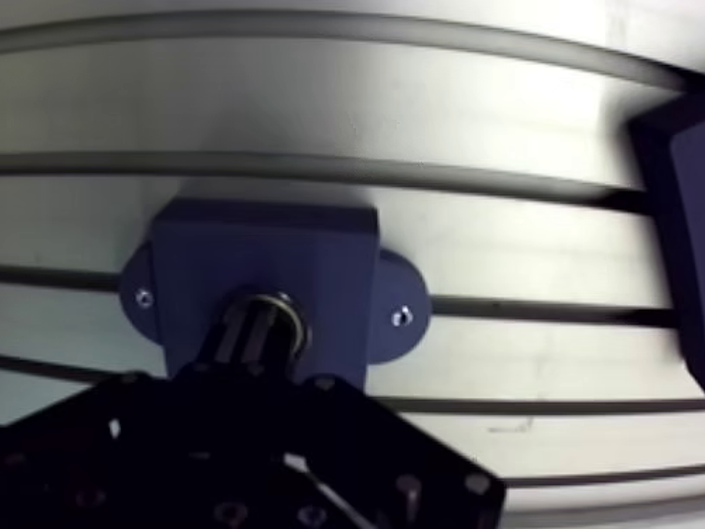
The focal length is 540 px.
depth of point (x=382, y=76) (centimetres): 17
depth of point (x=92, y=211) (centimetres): 19
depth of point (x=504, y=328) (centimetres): 21
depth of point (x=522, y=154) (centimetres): 18
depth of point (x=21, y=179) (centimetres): 19
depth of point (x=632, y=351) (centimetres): 21
